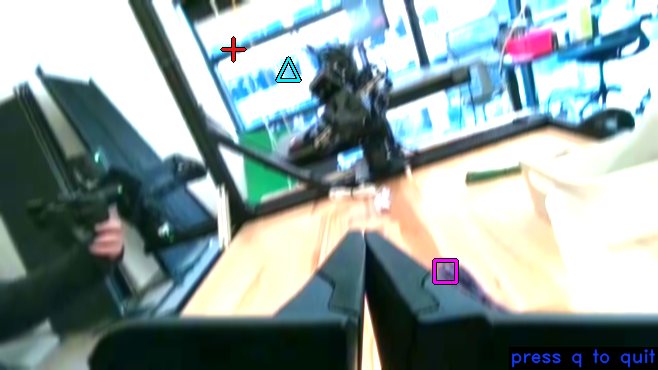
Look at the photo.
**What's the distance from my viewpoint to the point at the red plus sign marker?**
10.5 feet

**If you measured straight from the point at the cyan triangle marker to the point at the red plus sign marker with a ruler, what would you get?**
1.8 feet

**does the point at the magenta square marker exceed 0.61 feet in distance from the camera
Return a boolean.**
true

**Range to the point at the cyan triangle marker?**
10.7 feet

